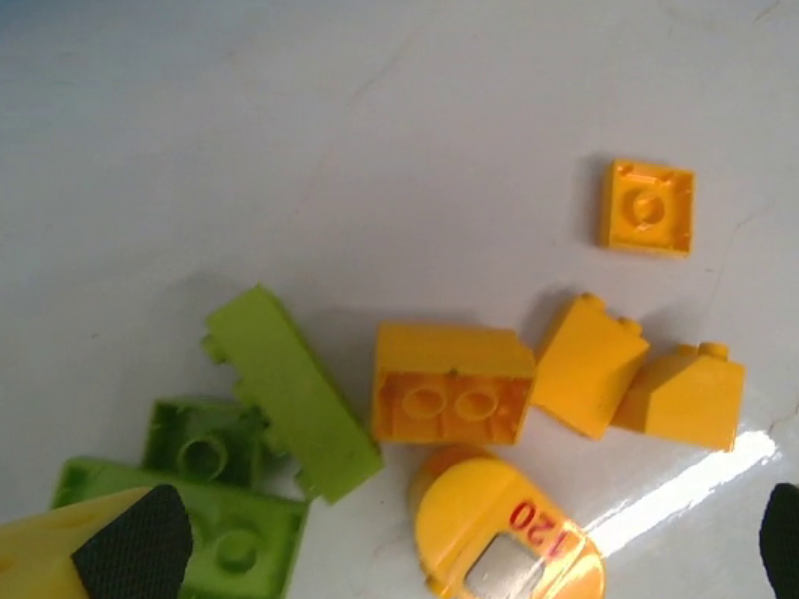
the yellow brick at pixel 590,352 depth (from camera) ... 19.8 cm
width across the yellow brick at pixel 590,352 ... 3.2 cm
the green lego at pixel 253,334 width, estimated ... 2.0 cm
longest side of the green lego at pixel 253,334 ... 6.2 cm
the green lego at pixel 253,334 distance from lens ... 16.6 cm
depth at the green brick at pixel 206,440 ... 16.8 cm
